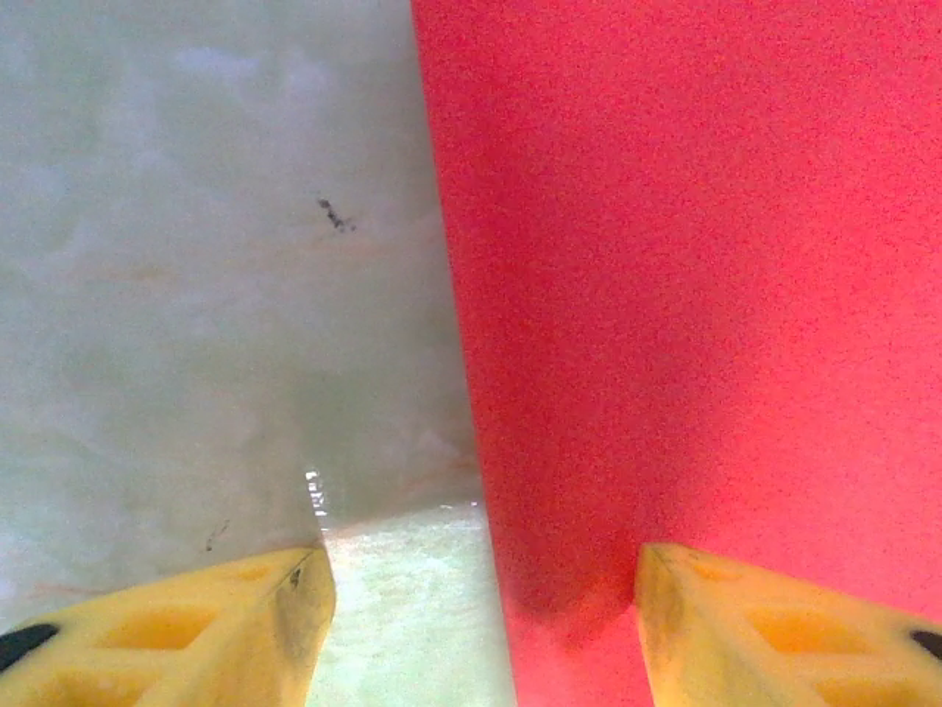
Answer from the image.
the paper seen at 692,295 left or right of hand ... Right.
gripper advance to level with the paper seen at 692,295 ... 0.9 centimetres.
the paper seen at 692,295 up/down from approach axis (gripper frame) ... Up: 3.9 centimetres.
